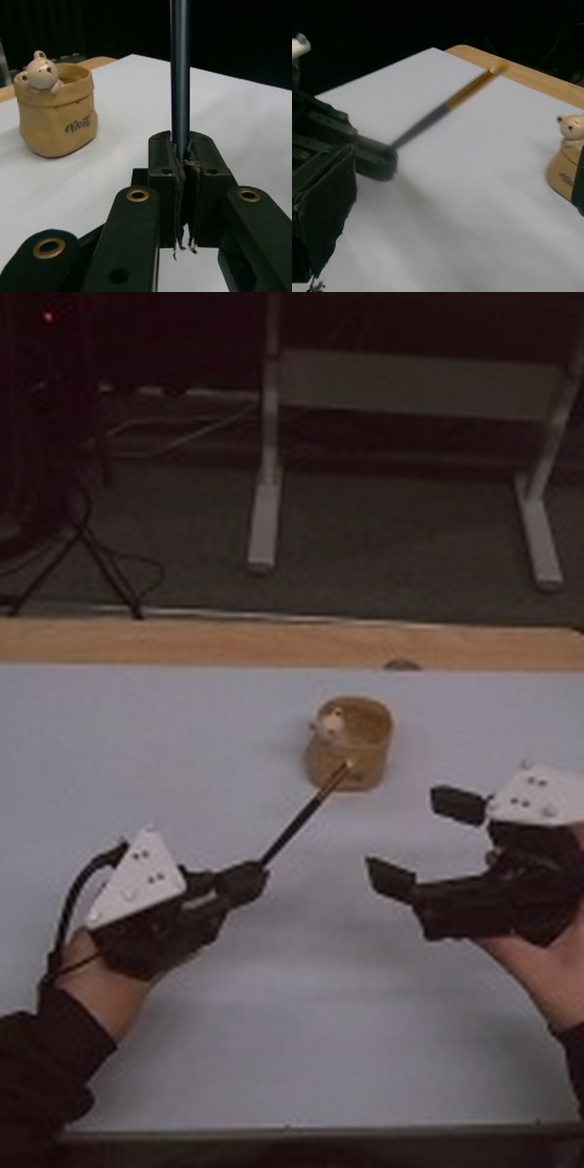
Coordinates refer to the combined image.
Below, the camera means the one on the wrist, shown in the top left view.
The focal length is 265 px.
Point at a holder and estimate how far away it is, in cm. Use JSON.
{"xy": [56, 110], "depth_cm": 25.5}
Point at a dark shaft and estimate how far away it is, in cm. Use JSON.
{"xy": [179, 73], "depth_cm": 8.7}
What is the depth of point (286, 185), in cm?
26.4
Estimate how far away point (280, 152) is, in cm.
31.0
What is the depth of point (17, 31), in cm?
208.8
